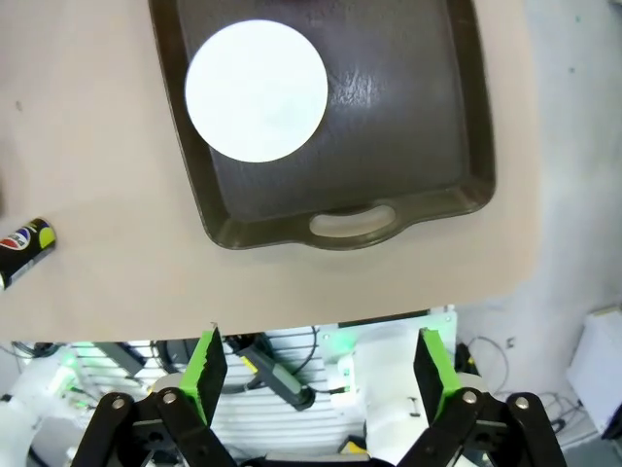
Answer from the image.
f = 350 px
Point (210, 95) has a depth from the camera of 10.0 in.
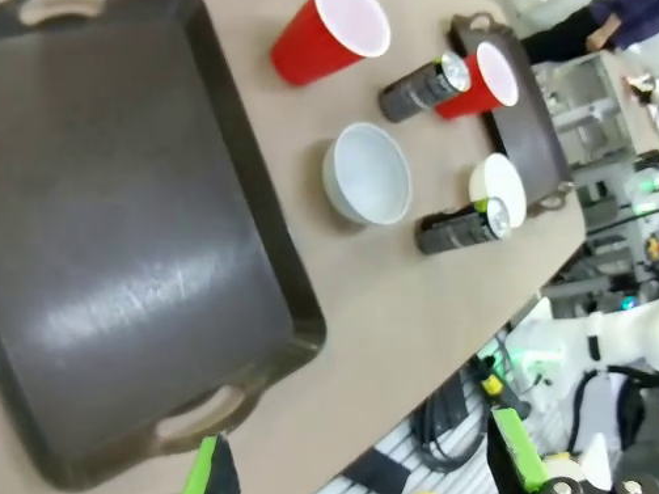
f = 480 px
The dark brown rectangular plastic tray near (91, 219) has a depth from the camera of 13.5 in.
